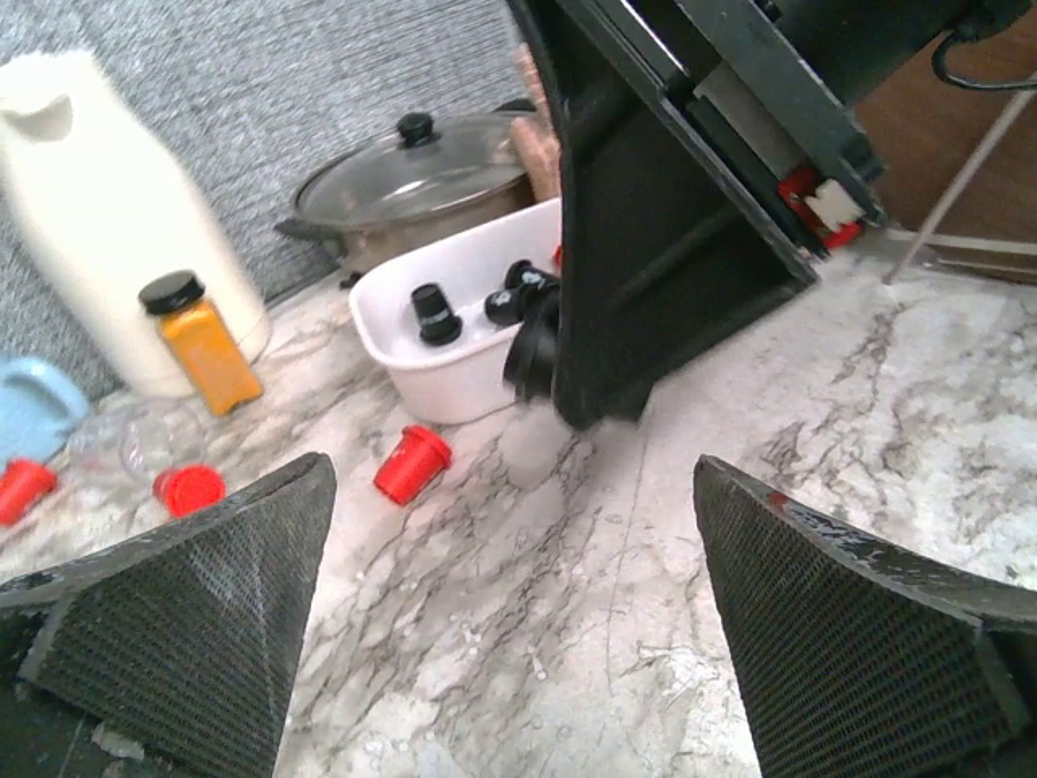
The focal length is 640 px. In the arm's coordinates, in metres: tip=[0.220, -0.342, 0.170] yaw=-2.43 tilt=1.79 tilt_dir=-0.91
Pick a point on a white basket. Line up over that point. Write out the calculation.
White basket: pixel (448, 384)
Spot straight below the gripper: (588, 766)
Gap right in the picture ≈ -0.063 m
Gap up in the picture ≈ 0.207 m
Picture right, in the arm's axes = (cos(yaw), sin(yaw)) = (cos(-2.43), sin(-2.43)) = (-0.757, -0.653)
Picture up, in the arm's axes = (-sin(yaw), cos(yaw)) = (0.653, -0.757)
Move = gap right × picture right + gap up × picture up = -0.063 × (-0.757, -0.653) + 0.207 × (0.653, -0.757) = (0.183, -0.116) m
Target = tip + move = (0.220, -0.342) + (0.183, -0.116) = (0.403, -0.458) m
Distance to move = √(0.183² + (-0.116)²) = 0.217 m
Already lined up (within 0.02 m)? 0.217 ≥ 0.02, so no
